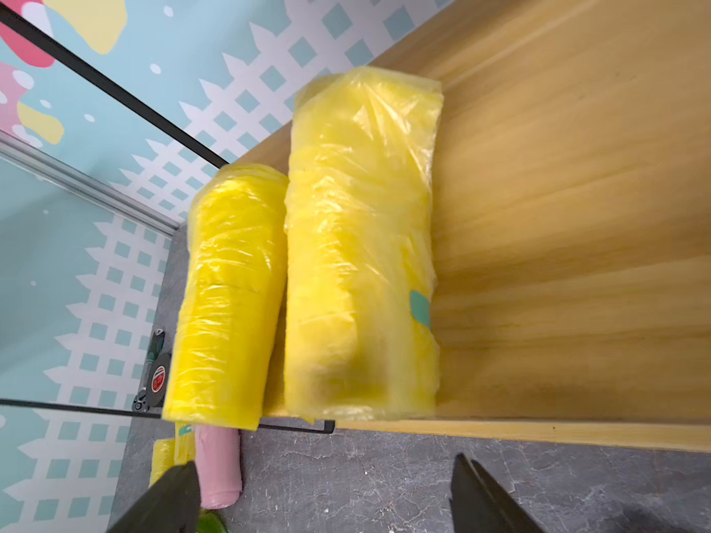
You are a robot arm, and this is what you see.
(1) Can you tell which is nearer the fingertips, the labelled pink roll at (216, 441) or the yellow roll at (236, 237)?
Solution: yellow roll
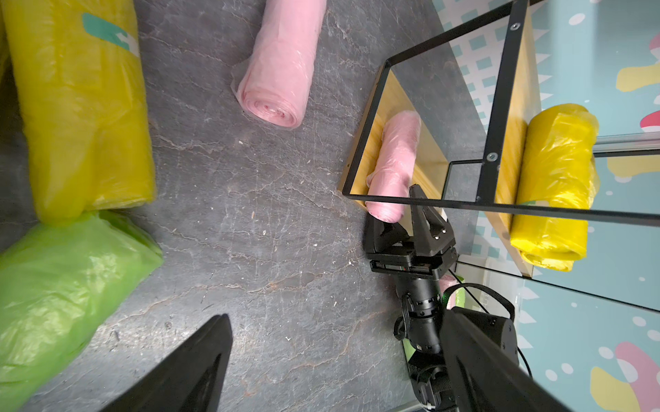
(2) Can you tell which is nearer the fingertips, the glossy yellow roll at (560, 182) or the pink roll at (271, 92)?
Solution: pink roll
